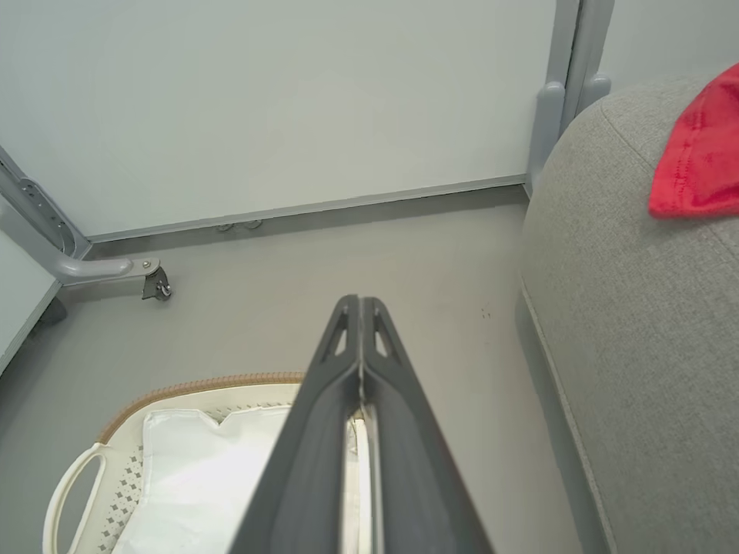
Which is closer to the camera if you compare the spot at <500, 198> and the spot at <449, 87>? Answer in a sentence. For the spot at <500, 198> versus the spot at <449, 87>, closer to the camera is the spot at <449, 87>.
Which is closer to the camera if you compare the spot at <482, 58> and the spot at <69, 351>? Answer in a sentence. For the spot at <482, 58> versus the spot at <69, 351>, closer to the camera is the spot at <482, 58>.
Which is closer to the camera if you compare the spot at <553, 161> and the spot at <693, 198>? Answer in a sentence. For the spot at <553, 161> versus the spot at <693, 198>, closer to the camera is the spot at <693, 198>.
The spot at <500, 198> and the spot at <449, 87>: distance? Answer in a sentence. The actual distance between the spot at <500, 198> and the spot at <449, 87> is close to 27.9 centimeters.
How much distance separates the camera from the spot at <143, 134>? Answer in a sentence. Relative to the camera, the spot at <143, 134> sits at a depth of 68.0 centimeters.
